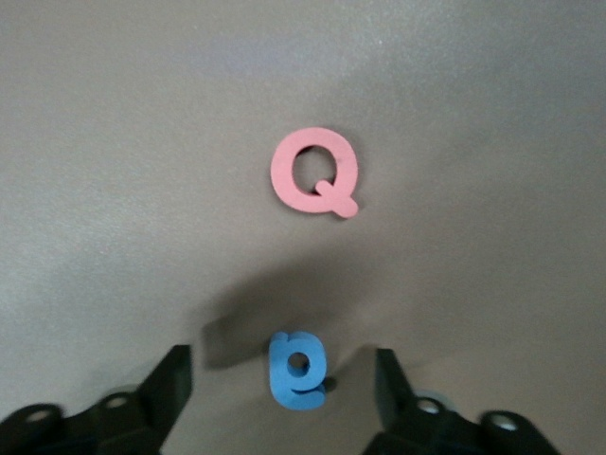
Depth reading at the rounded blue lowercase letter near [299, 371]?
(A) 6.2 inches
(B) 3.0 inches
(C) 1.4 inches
(A) 6.2 inches
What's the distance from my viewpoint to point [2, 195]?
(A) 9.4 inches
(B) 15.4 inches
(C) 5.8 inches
(C) 5.8 inches
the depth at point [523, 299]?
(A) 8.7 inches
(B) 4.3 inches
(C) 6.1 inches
(C) 6.1 inches
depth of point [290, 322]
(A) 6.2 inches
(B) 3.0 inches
(A) 6.2 inches
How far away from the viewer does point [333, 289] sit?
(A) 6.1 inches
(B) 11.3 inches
(A) 6.1 inches
